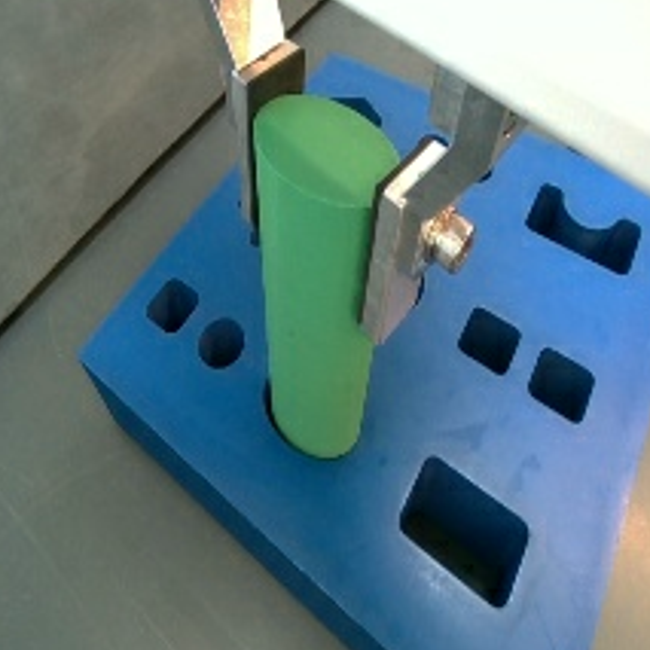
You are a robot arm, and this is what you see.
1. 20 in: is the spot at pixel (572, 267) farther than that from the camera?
No.
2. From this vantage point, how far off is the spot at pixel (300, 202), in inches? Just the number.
5.1
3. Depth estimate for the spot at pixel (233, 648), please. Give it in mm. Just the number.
209
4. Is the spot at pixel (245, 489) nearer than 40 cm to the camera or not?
Yes.
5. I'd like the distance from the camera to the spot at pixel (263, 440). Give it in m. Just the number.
0.201
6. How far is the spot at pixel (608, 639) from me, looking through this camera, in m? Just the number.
0.209
